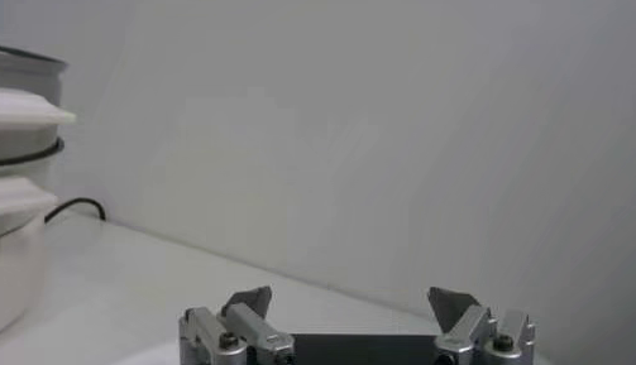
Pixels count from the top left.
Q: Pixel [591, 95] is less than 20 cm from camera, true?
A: no
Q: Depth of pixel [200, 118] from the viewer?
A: I'd say 56.4 cm.
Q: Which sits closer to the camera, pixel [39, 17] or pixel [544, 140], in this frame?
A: pixel [544, 140]
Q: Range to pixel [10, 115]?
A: 24.7 cm from the camera.
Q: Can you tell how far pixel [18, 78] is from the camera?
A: I'd estimate 28.7 cm.
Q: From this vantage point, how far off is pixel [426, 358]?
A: About 14.9 cm.
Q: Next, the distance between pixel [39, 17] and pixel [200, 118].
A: It comes to 27.9 cm.
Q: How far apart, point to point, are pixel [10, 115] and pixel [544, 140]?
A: About 48.6 cm apart.
